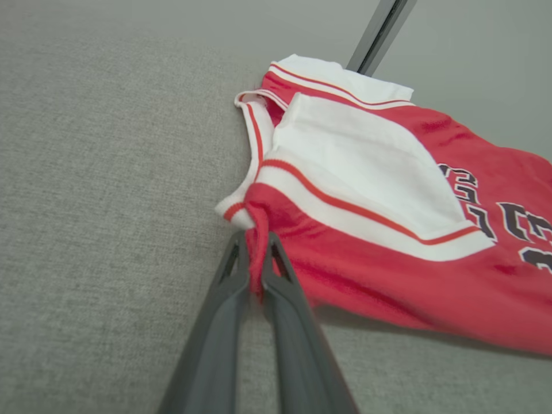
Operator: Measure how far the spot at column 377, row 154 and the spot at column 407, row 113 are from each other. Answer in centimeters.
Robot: about 13.5 centimetres
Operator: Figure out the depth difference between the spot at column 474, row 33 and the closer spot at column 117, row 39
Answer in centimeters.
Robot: about 37.4 centimetres
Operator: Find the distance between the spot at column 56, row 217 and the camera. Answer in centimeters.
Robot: about 11.8 centimetres
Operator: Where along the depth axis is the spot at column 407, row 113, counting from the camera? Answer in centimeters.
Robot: about 29.0 centimetres
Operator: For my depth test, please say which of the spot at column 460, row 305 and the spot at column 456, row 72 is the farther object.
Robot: the spot at column 456, row 72
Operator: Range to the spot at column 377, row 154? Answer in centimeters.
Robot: about 18.7 centimetres
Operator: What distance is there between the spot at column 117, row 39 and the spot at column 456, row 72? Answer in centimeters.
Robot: about 73.5 centimetres
